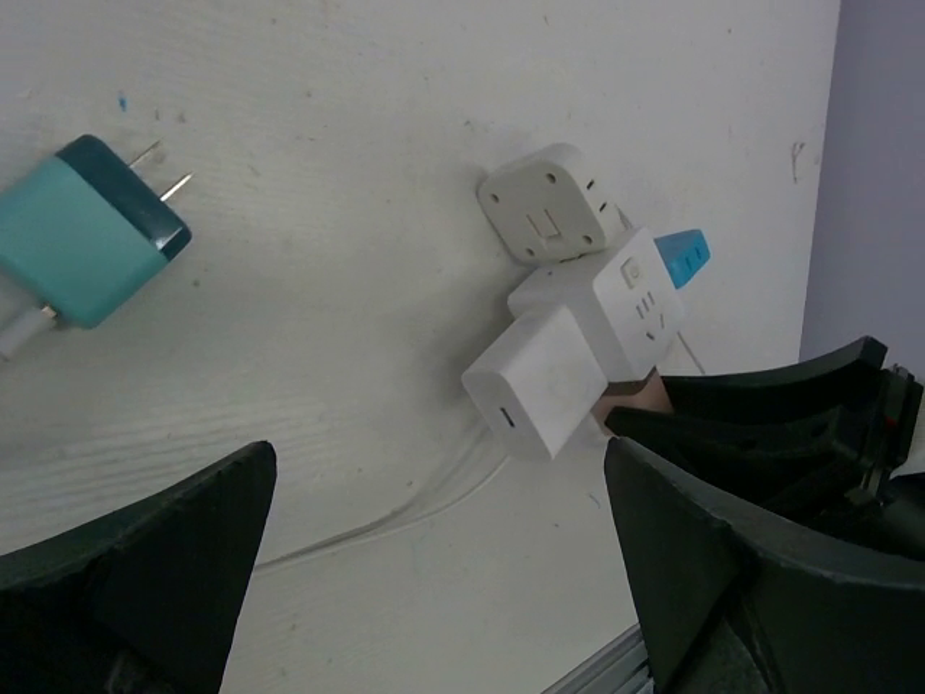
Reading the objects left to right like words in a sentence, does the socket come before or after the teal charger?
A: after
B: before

A

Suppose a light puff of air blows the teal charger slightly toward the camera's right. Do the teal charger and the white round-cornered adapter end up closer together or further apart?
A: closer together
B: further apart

A

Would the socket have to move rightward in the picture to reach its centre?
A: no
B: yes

A

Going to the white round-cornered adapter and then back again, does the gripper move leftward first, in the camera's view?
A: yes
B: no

B

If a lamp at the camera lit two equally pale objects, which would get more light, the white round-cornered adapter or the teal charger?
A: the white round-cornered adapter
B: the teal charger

B

